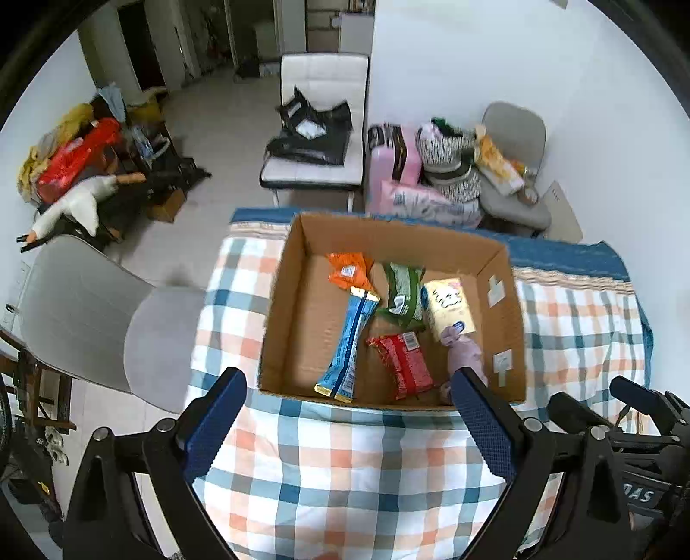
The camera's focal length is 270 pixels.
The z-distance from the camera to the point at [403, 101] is 981 mm.
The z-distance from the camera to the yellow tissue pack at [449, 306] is 375 mm.
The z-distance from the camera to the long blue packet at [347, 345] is 311 mm.
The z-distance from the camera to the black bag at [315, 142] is 984 mm.
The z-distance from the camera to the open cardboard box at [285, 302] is 365 mm.
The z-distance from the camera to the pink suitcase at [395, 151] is 984 mm.
